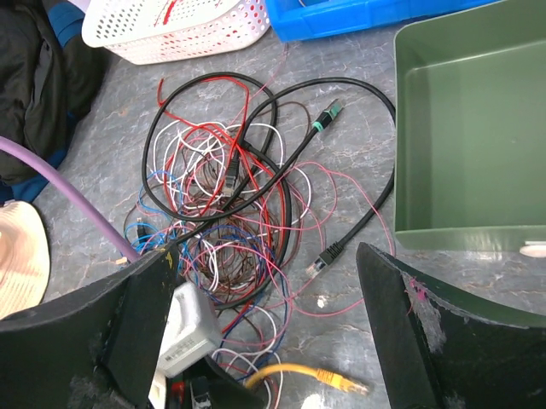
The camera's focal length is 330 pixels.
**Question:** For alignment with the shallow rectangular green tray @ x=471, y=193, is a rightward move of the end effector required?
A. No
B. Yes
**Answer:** B

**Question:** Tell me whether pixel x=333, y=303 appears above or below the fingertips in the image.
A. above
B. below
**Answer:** B

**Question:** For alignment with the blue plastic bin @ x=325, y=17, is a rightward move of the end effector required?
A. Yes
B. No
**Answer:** A

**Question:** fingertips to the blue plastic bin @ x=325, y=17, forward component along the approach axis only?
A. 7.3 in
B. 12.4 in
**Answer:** B

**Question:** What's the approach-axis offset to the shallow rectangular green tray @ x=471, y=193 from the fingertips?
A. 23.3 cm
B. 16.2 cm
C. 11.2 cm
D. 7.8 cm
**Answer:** C

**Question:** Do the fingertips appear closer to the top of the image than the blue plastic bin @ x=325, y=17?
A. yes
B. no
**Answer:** B

